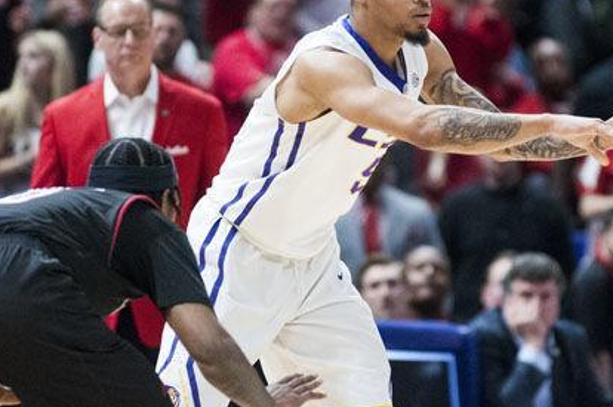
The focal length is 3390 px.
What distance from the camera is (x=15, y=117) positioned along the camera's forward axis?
17709 mm

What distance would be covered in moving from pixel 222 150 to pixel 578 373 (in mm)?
2650

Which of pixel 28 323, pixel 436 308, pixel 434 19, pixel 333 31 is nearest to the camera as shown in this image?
pixel 28 323

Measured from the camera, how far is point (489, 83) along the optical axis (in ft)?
69.5

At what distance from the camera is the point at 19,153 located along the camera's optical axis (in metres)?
17.5

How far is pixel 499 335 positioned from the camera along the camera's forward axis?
15.3 m

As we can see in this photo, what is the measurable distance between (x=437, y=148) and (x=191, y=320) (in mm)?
1398

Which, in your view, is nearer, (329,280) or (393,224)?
(329,280)

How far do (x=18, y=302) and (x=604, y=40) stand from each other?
14497 millimetres

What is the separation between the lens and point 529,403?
14777 millimetres

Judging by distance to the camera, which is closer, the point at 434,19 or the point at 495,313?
the point at 495,313

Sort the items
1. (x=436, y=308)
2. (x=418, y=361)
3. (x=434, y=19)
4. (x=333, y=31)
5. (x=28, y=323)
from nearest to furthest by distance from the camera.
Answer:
(x=28, y=323) < (x=333, y=31) < (x=418, y=361) < (x=436, y=308) < (x=434, y=19)

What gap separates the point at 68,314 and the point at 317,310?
2.42 metres

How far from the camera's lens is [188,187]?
44.6ft

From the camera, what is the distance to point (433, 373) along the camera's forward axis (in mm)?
14305

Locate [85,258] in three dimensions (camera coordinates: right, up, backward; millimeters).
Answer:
(-627, -155, -9606)

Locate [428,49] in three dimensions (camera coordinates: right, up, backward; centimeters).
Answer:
(44, 55, -1213)

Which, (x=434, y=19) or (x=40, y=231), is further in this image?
(x=434, y=19)

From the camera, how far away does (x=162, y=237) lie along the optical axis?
31.0 ft

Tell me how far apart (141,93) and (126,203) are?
163 inches

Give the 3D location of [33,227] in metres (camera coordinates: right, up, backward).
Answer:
(-0.77, -0.07, -9.54)

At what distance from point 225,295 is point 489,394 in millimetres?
3427

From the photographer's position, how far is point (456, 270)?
64.1 ft
